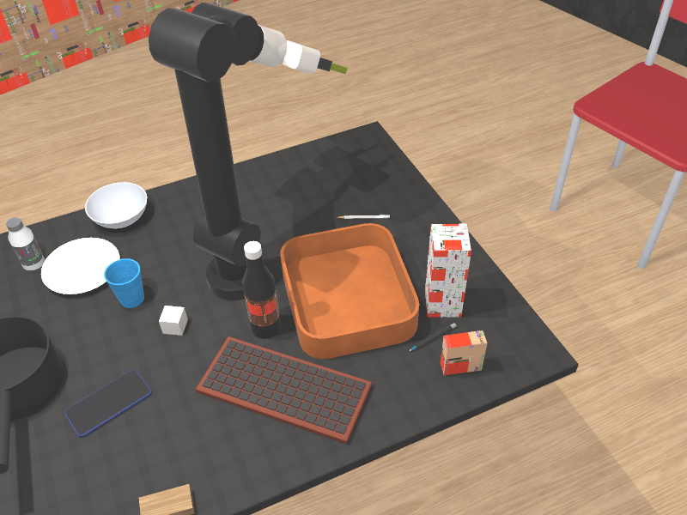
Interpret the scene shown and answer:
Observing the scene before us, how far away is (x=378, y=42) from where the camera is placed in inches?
138.36

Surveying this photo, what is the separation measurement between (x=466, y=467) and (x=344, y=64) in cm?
207.2

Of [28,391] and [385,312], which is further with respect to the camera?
[385,312]

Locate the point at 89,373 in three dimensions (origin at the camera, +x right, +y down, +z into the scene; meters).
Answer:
(-0.485, 0.222, 1.372)

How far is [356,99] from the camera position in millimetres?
3193

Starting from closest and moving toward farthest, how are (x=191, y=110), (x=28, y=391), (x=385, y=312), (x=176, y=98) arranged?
(x=191, y=110)
(x=28, y=391)
(x=385, y=312)
(x=176, y=98)

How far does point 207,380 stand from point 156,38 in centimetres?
61.3

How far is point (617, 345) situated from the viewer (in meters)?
2.251

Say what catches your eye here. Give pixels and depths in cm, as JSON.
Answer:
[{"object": "plate", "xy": [78, 265], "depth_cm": 156.1}, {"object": "box", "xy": [463, 352], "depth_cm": 130.2}]

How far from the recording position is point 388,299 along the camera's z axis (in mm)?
1475

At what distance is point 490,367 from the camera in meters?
1.360

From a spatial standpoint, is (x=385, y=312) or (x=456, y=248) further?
(x=385, y=312)

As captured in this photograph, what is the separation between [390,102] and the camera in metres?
3.169

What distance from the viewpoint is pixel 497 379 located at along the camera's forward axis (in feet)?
4.400

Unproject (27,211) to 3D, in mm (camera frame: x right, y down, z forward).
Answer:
(-1205, -175, 2740)

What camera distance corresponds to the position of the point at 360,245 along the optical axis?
5.178 ft

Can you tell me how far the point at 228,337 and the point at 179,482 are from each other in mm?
299

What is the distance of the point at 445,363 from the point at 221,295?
19.00 inches
